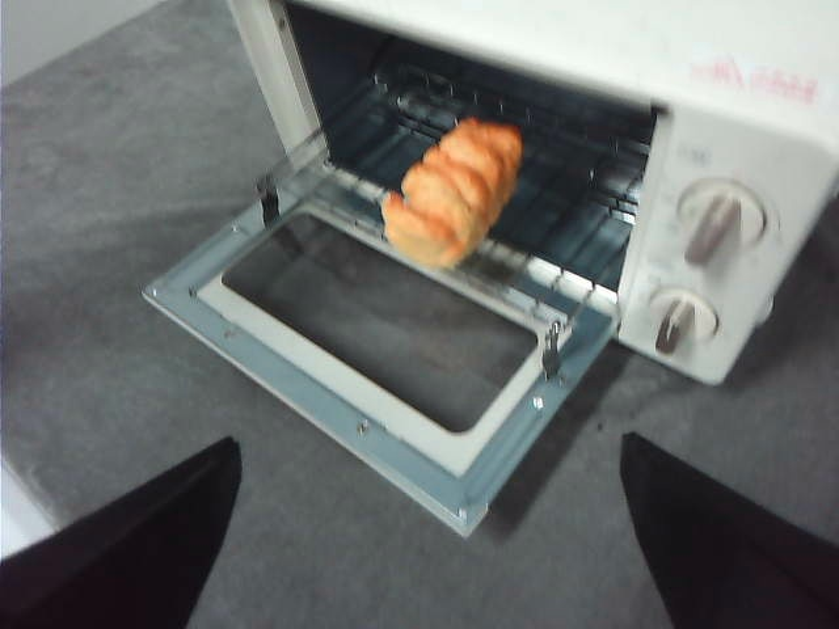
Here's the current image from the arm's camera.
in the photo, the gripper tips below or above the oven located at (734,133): below
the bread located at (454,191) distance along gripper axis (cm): 23.7
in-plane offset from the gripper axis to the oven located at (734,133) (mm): right by 118; up by 54
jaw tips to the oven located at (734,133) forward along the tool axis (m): 0.137
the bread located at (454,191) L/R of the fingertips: right
